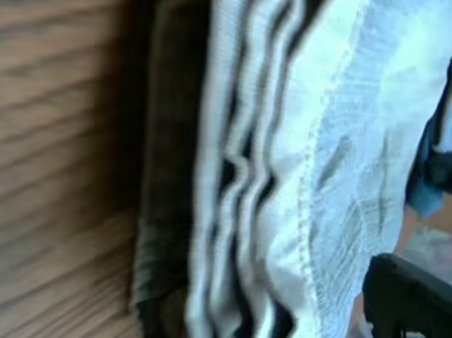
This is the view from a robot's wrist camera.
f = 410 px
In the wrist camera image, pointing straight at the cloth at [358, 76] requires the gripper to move up.
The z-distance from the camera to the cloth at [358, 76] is 15 cm.
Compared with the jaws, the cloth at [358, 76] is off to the right.
